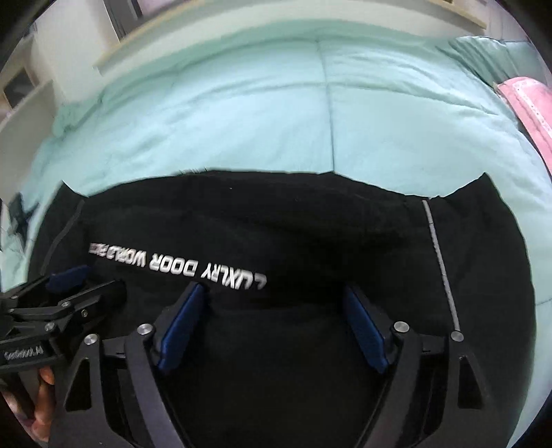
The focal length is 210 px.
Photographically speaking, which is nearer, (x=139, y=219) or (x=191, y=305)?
(x=191, y=305)

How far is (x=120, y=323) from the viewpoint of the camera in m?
0.09

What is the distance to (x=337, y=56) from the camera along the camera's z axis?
312 millimetres

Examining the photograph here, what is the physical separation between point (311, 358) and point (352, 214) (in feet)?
0.29

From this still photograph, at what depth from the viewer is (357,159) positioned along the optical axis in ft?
0.60

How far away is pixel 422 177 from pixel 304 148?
12.0 centimetres

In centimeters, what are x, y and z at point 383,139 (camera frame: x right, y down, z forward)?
(11.6, -9.7, 19.1)

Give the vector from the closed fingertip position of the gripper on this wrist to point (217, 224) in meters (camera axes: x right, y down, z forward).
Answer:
(-0.039, -0.040, 0.005)

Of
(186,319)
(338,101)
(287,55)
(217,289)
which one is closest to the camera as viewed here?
(186,319)

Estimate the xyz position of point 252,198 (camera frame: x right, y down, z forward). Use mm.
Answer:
(-15, -20, 137)

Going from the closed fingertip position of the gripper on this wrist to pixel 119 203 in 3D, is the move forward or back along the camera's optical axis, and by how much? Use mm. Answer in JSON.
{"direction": "forward", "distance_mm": 23}

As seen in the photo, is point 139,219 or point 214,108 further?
point 214,108

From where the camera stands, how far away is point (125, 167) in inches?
9.89

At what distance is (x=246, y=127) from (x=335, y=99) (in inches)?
5.07

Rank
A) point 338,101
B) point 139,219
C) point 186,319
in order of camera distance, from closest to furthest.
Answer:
point 186,319, point 139,219, point 338,101

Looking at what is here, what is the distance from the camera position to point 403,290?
4.19 inches

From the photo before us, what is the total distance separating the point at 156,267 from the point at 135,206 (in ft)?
0.21

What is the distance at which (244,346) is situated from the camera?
0.318ft

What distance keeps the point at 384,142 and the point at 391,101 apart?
10.6 cm

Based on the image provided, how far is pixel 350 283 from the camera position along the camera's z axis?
111mm

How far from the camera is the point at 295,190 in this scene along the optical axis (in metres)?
0.14

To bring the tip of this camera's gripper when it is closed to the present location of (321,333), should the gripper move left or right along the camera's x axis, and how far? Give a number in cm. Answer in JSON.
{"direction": "right", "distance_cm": 2.3}

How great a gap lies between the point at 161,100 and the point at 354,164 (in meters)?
0.43

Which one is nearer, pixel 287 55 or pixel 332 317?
pixel 332 317

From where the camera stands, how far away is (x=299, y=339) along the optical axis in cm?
9.9

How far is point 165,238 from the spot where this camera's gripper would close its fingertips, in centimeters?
8.2

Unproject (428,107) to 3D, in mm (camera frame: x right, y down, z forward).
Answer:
(220, -177, 206)
